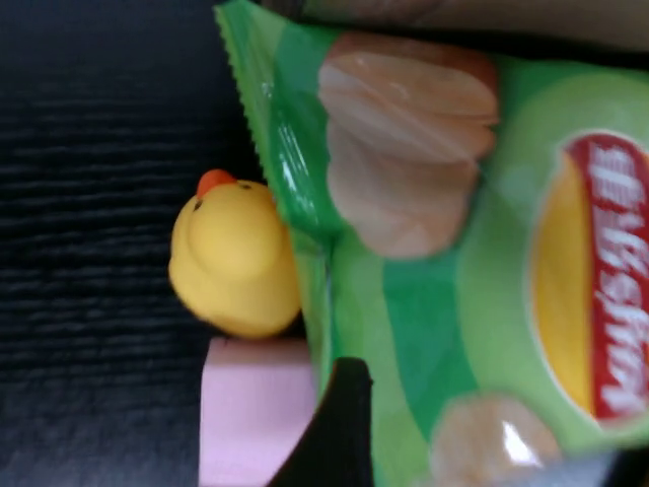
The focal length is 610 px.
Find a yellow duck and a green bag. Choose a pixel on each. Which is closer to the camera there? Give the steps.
Yellow duck: pixel (234, 255), depth ≈ 17.1 cm
Green bag: pixel (456, 255), depth ≈ 14.9 cm
Depths: 14.9 < 17.1
Closer: green bag
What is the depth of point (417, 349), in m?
0.15
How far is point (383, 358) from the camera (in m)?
0.15
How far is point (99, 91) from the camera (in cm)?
20.4
